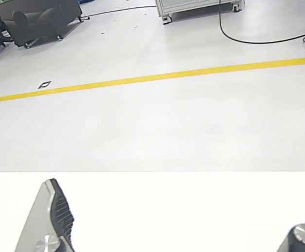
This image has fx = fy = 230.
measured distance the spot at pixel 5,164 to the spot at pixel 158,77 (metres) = 1.4
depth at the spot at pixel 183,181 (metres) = 0.4
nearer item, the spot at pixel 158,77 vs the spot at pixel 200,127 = spot at pixel 200,127
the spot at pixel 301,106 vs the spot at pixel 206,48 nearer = spot at pixel 301,106
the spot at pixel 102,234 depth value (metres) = 0.4
